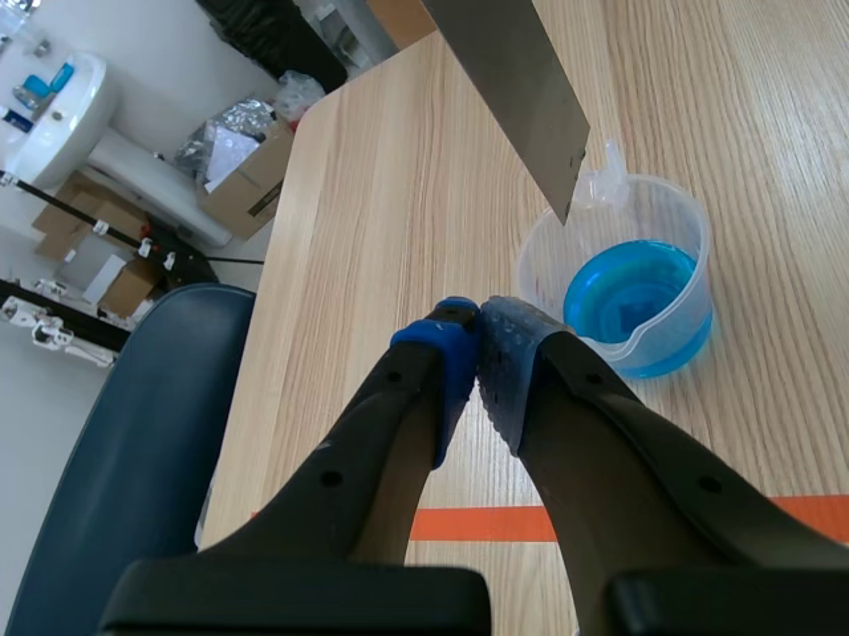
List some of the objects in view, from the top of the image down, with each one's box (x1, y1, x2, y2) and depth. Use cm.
- black bag: [198, 0, 348, 93], 194.3 cm
- white sink: [4, 52, 118, 188], 172.5 cm
- clear plastic bag: [275, 70, 325, 125], 199.6 cm
- cardboard box: [198, 123, 294, 238], 205.2 cm
- clear plastic measuring cup: [517, 142, 712, 378], 31.0 cm
- cardboard box: [32, 172, 149, 261], 203.2 cm
- blue liquid: [564, 240, 696, 343], 31.4 cm
- cardboard box: [98, 258, 163, 318], 192.7 cm
- dark blue chair: [7, 285, 255, 636], 49.3 cm
- orange tape strip: [411, 496, 849, 542], 23.1 cm

